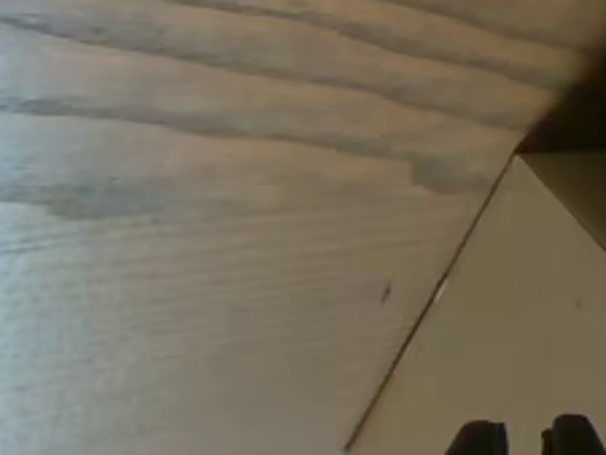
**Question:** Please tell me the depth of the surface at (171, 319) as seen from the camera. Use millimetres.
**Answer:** The depth is 211 mm.

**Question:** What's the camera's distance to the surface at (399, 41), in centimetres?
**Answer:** 17.9 cm, roughly.

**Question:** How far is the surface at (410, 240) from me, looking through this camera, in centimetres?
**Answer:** The depth is 23.5 cm.

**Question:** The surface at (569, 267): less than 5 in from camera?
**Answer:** No.

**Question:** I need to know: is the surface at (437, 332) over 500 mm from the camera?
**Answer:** No.

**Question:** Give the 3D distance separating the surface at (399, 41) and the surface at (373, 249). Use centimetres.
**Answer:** Estimated: 6.6 cm.

